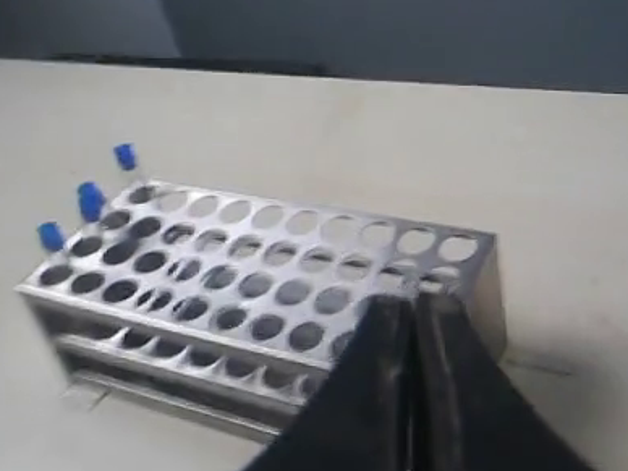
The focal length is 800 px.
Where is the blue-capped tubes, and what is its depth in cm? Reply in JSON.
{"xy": [93, 203], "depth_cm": 50.5}
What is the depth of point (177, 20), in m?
1.318
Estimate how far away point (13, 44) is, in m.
1.501
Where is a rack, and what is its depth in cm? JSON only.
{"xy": [209, 277], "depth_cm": 46.1}
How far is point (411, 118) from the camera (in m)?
0.709
